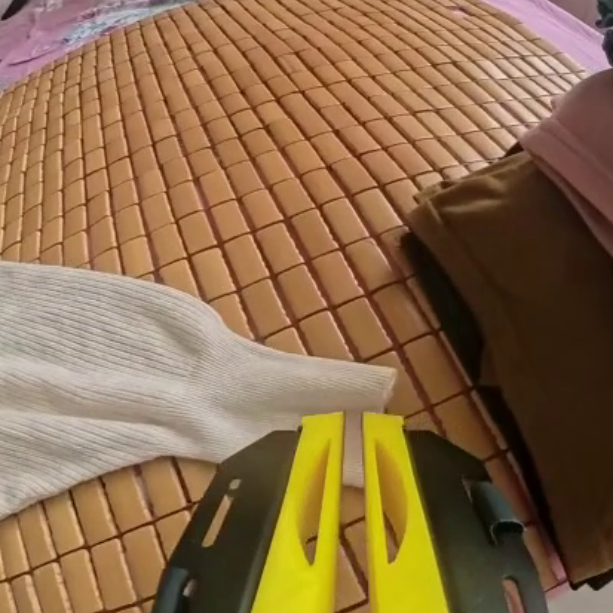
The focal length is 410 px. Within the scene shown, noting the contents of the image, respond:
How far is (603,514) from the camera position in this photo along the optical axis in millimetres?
151

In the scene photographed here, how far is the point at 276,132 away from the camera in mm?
362

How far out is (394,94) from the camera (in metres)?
0.38

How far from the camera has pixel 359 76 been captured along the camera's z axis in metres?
0.40

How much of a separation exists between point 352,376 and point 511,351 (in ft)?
0.29

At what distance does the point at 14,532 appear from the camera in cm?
21.0

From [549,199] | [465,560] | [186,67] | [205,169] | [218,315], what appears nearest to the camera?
[465,560]

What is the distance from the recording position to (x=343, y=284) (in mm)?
270

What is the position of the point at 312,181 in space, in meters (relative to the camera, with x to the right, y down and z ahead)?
(0.003, -0.097, 0.322)

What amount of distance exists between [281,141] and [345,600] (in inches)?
13.48

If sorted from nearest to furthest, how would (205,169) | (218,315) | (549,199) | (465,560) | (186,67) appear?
(465,560) < (549,199) < (218,315) < (205,169) < (186,67)

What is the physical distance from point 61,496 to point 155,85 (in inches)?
17.20

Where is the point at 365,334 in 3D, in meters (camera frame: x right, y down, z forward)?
(0.036, 0.016, 0.250)

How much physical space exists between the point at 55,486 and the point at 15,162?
0.40m

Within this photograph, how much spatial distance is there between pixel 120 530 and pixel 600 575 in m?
0.28

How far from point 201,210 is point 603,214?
0.27 m

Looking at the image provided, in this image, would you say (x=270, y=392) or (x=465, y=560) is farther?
(x=270, y=392)

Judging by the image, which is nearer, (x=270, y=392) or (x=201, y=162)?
(x=270, y=392)

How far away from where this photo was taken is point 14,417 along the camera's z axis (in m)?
0.25

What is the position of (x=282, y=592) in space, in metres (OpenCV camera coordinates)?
(-0.005, 0.048, 0.060)

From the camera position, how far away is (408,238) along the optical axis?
27.6cm

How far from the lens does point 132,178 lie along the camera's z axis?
14.15 inches

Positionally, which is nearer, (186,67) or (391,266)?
(391,266)
